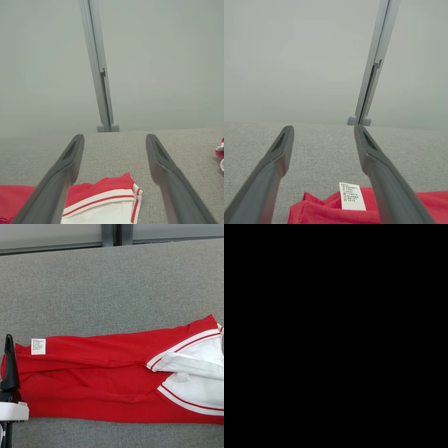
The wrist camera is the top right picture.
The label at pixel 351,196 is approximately 2.5 centimetres in width.
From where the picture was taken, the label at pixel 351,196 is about 17.0 centimetres away.
